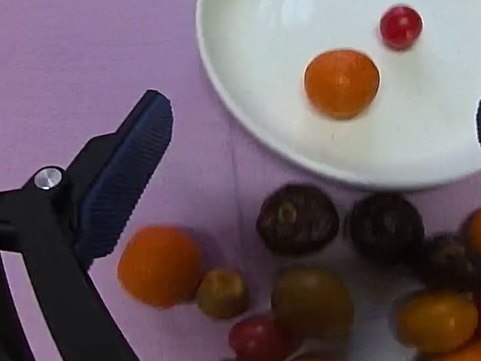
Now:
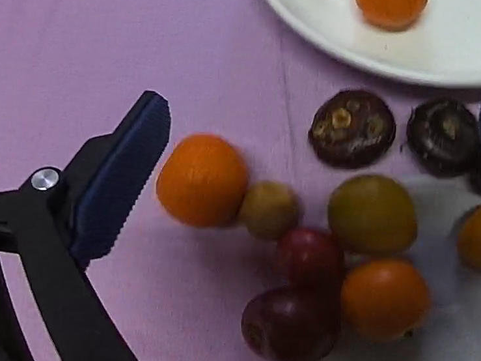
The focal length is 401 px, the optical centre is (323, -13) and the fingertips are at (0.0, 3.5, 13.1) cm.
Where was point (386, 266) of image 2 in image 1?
out of view
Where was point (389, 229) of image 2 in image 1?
[327, 318]
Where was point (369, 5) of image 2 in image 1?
[317, 97]
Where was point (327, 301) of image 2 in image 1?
out of view
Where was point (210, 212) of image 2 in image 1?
[167, 296]
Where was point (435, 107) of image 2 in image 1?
[378, 202]
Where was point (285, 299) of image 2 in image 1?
out of view
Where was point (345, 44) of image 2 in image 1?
[291, 139]
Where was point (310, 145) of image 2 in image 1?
[258, 233]
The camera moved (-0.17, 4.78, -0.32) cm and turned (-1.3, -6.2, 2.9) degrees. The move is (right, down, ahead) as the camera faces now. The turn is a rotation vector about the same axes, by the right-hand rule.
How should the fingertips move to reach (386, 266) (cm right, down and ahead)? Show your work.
Same point in image 1: out of view, so can't triangulate
Depth ≈ 13.1 cm
Right of the camera ≈ 2.5 cm
Down from the camera ≈ 11.2 cm
Offset = (right, down, depth) - fingertips = (2.5, 11.2, 13.1) - (0.0, 3.5, 13.1) = (2.5, 7.7, 0.0) cm
Between the fingers? no
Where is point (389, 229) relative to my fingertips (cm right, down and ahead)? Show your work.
Same point in image 1: (327, 318)
Lens distortion: too large to triangulate
Depth ≈ 14.3 cm
Right of the camera ≈ 2.7 cm
Down from the camera ≈ 10.0 cm
Offset = (right, down, depth) - fingertips = (2.7, 10.0, 14.3) - (0.0, 3.5, 13.1) = (2.7, 6.5, 1.2) cm
Between the fingers? no
